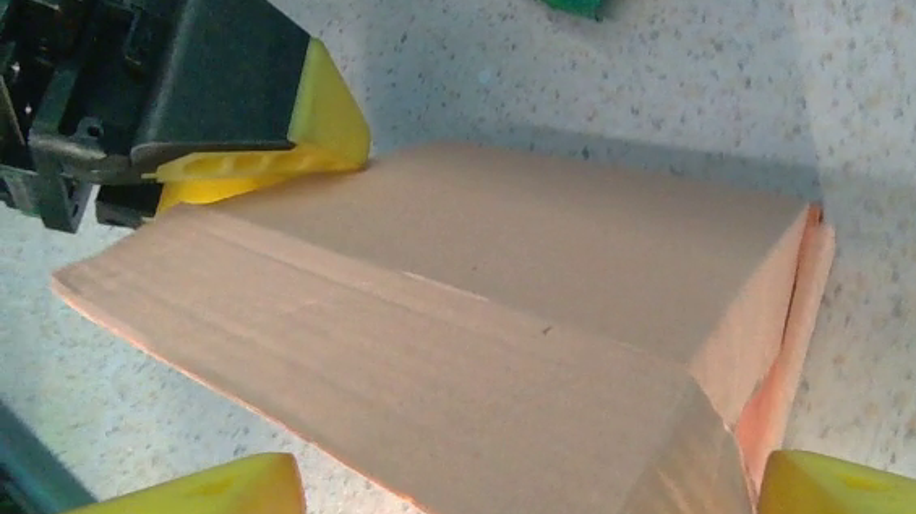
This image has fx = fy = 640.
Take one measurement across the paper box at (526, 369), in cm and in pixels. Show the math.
Physical span ~ 20.0 cm
Edges: (75, 266), (783, 429)
Span in pixels = sqrt((783 - 75)**2 + (429 - 266)**2) = 727 px
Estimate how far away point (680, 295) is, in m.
0.124
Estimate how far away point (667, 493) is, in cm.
8.7
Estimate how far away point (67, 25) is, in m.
0.147
